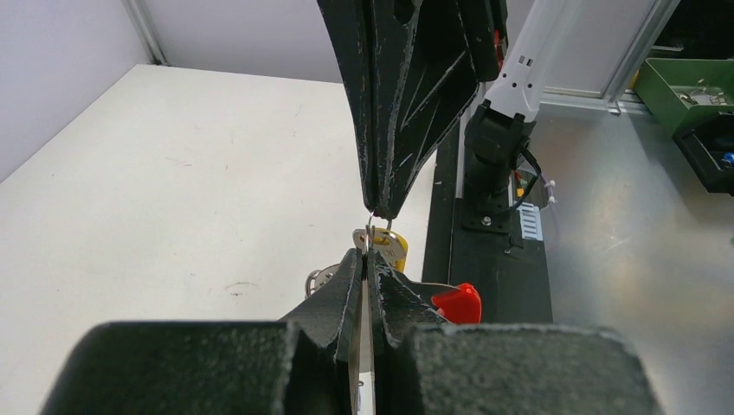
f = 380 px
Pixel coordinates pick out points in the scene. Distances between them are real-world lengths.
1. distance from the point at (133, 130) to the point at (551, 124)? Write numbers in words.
Seventy-eight centimetres.
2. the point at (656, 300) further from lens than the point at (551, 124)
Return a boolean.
False
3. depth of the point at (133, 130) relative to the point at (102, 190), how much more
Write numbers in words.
Nine centimetres.
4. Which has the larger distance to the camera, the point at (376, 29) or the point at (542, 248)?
The point at (542, 248).
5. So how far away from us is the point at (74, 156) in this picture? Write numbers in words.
Sixty-five centimetres.
